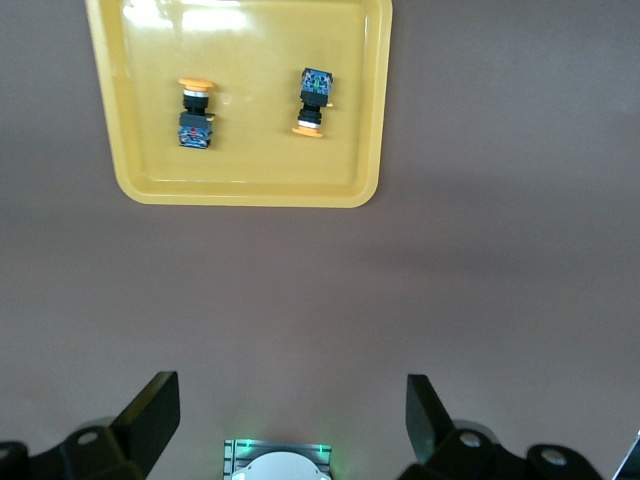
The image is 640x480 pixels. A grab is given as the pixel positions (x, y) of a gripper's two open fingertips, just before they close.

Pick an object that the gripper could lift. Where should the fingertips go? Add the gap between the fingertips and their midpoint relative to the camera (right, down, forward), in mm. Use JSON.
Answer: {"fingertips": [[291, 98], [334, 106]], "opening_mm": 54, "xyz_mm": [-12, -173, 480]}

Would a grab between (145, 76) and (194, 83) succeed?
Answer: No

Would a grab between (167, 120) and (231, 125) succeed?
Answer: Yes

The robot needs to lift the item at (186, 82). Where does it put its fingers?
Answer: [[176, 110], [223, 115]]

